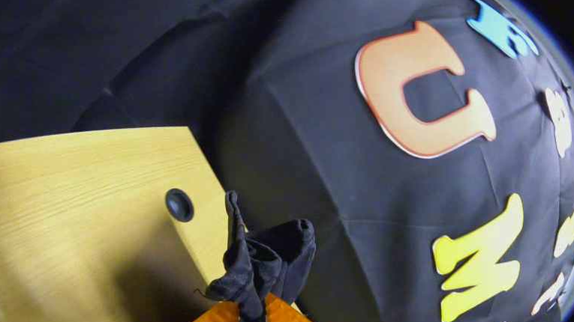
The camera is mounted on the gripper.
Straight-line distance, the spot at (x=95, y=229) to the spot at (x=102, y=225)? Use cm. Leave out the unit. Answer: 1.1
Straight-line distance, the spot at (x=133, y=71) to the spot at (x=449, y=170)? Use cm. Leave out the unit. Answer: 69.7
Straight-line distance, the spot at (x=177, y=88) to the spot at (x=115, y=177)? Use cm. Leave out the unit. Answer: 30.5
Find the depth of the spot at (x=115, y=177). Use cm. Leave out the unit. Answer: 23.0
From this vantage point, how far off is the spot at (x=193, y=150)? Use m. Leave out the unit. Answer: 0.445
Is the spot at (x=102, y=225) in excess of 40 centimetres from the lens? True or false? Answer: false
